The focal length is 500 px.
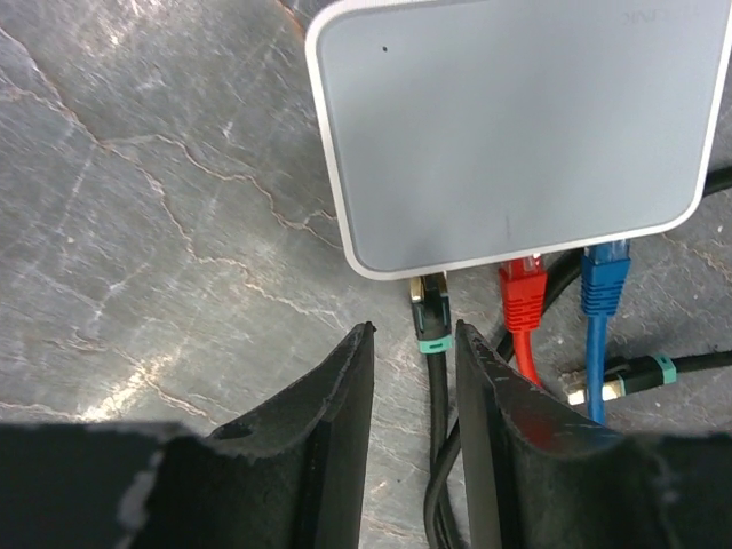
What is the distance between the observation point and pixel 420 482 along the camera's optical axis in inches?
8.70

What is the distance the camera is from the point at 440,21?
10.6 centimetres

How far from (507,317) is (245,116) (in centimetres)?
10.1

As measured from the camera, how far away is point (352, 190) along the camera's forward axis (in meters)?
0.127

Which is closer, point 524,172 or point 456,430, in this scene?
point 524,172

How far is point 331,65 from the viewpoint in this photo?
0.112 m

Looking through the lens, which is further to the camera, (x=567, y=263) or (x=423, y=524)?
(x=423, y=524)

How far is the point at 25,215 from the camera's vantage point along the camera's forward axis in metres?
0.146

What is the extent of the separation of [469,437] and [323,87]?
3.31 inches

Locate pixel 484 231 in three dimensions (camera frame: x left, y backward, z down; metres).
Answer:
(-0.033, -0.134, -0.012)

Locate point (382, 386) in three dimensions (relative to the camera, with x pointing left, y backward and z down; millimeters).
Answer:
(-7, -189, 43)

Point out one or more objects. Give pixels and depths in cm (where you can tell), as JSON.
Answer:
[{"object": "teal band", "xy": [435, 344]}, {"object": "blue plug", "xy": [605, 280], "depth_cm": 15.5}, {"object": "pale grey-white switch box", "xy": [517, 126], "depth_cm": 12.0}, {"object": "red plug", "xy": [523, 292], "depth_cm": 15.5}]

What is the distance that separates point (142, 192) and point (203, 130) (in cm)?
2.5

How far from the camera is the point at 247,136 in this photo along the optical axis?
0.456ft

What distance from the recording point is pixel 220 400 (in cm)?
18.6

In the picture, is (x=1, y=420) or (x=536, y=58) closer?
(x=536, y=58)

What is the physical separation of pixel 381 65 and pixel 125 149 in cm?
7.4

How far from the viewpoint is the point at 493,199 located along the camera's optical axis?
129 millimetres
